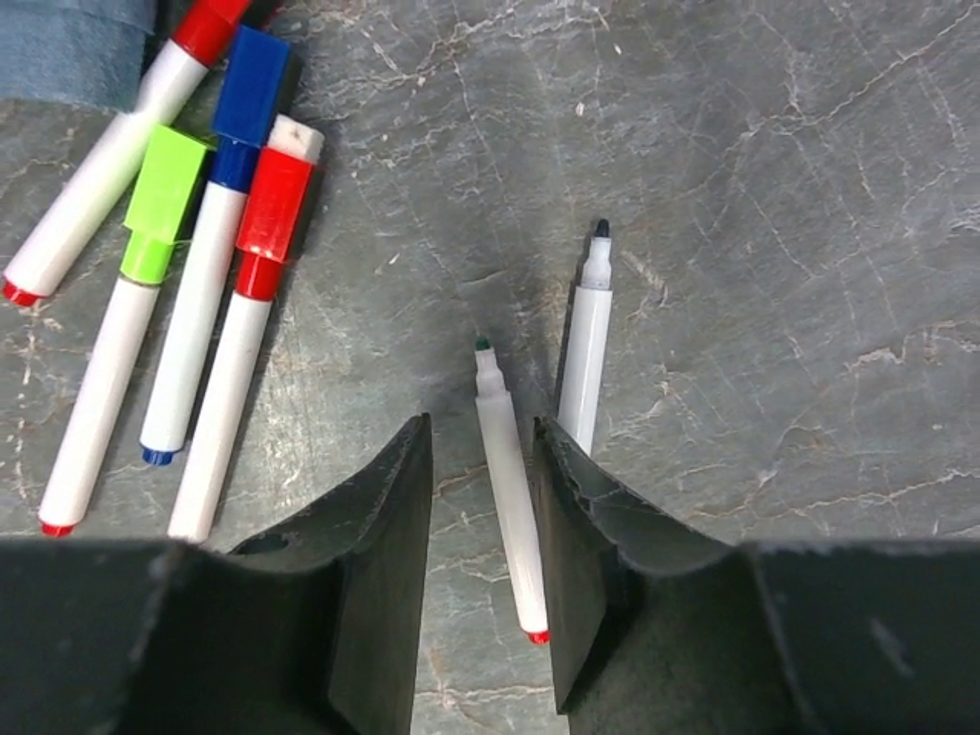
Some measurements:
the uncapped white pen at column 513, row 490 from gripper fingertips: 1.9 cm.
